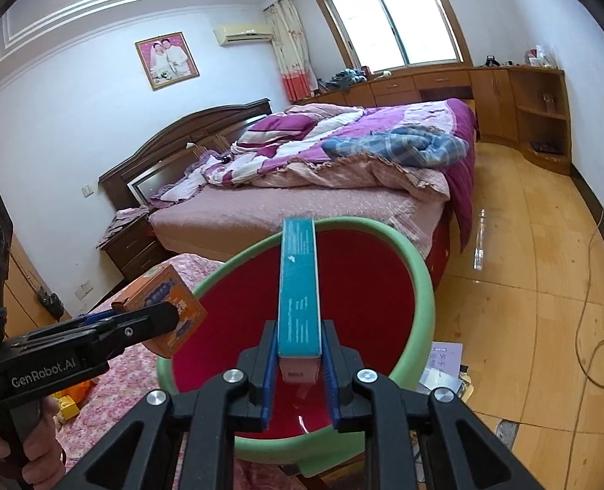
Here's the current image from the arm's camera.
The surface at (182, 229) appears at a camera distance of one hundred twenty-seven centimetres.
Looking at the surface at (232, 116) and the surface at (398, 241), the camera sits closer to the surface at (398, 241).
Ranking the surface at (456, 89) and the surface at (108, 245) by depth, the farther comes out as the surface at (456, 89).
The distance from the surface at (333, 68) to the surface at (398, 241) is three hundred fifty-seven centimetres.
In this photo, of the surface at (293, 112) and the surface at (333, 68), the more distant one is the surface at (333, 68).
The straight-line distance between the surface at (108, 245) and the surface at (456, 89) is three hundred thirty-five centimetres.
